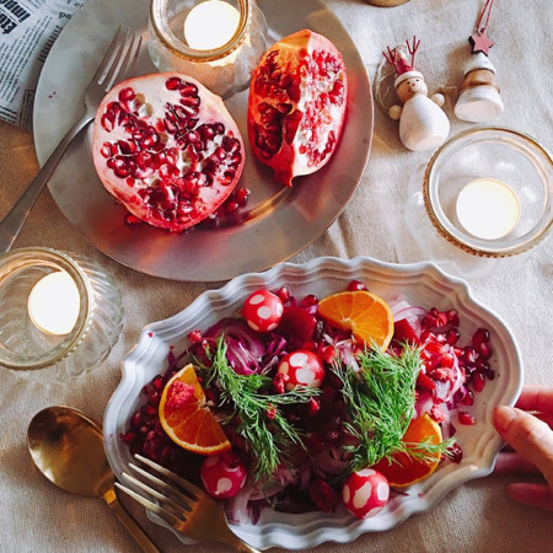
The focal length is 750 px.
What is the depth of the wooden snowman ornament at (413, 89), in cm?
49.2
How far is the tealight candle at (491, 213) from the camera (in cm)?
48.1
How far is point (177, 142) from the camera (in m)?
0.46
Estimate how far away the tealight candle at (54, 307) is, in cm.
46.9
